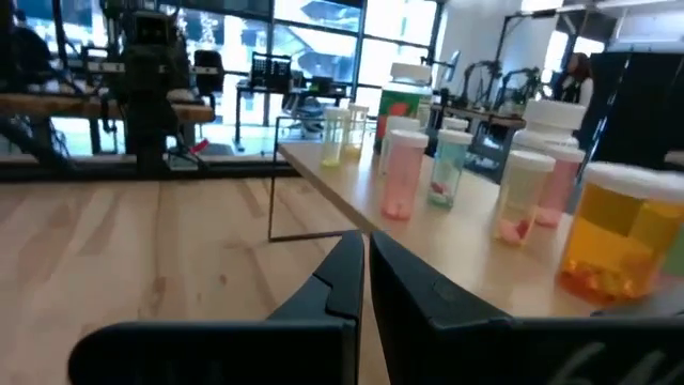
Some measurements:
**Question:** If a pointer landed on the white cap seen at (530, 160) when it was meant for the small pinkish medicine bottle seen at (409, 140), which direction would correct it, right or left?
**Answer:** Left.

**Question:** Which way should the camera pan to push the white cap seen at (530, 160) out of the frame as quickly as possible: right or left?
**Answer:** Left.

